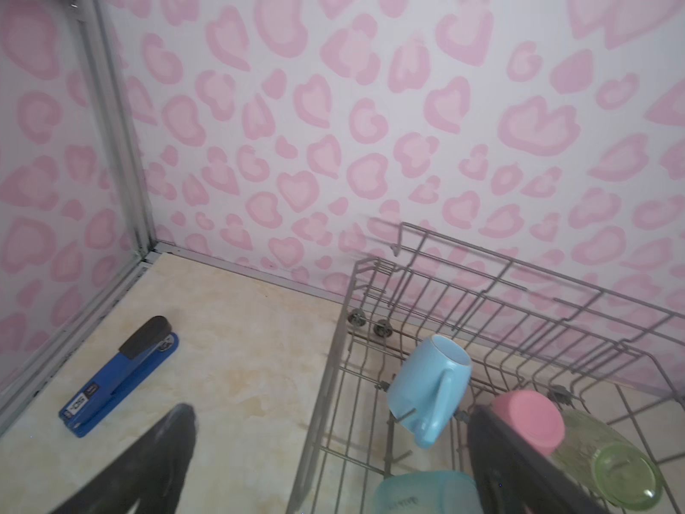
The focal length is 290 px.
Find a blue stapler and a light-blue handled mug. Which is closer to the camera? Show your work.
Blue stapler: pixel (148, 347), depth ≈ 39.5 cm
Light-blue handled mug: pixel (428, 388), depth ≈ 34.5 cm
Comparison: 34.5 < 39.5
Closer: light-blue handled mug
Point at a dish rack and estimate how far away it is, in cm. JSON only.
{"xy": [542, 311], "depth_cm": 55.9}
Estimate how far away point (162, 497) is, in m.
0.079
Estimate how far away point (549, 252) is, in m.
0.485
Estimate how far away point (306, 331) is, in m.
0.521
